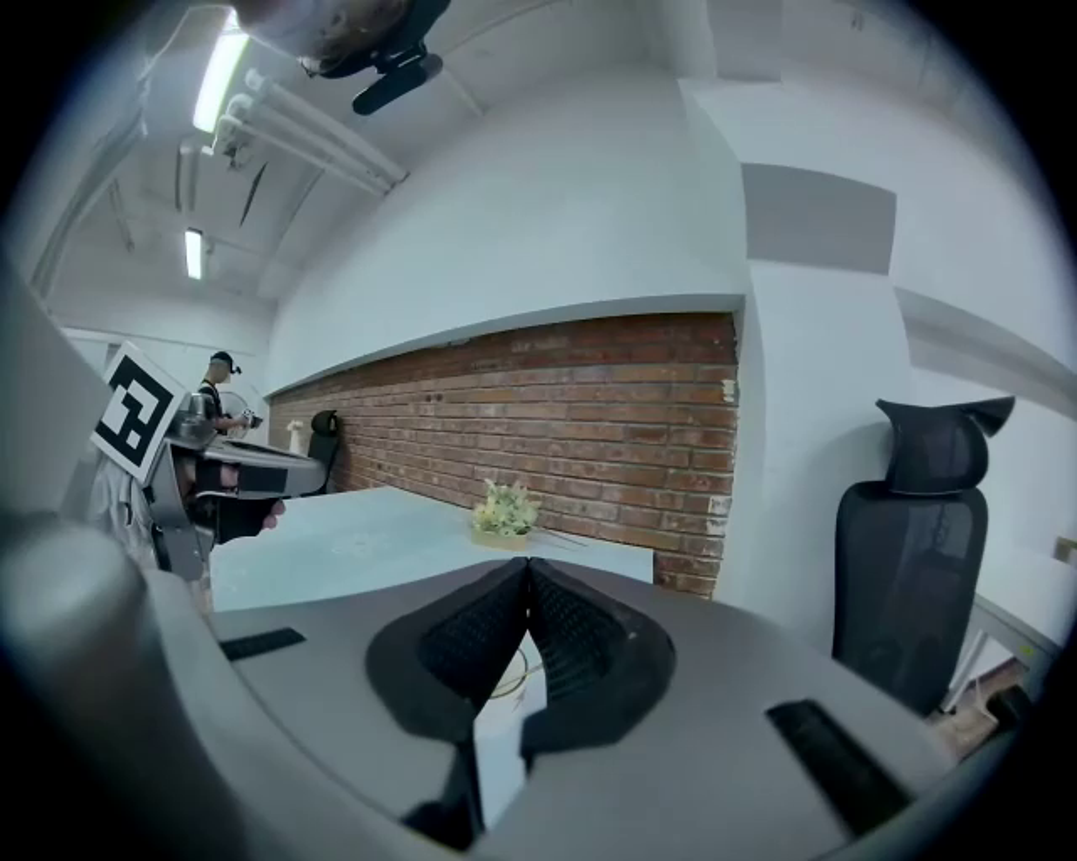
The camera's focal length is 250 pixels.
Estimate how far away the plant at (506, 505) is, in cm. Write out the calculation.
True size ≈ 14.1 cm
Opposite edges: (501, 535), (511, 484)
Size in pixels = sqrt((511 - 501)^2 + (535 - 484)^2) = 52 px
Distance from the camera = focal length * true size / size in pixels = 250 * 14.1 / 52 = 67.8 cm
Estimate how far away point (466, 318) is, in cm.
81.4
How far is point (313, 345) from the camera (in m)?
1.588
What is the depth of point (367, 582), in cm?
40.0
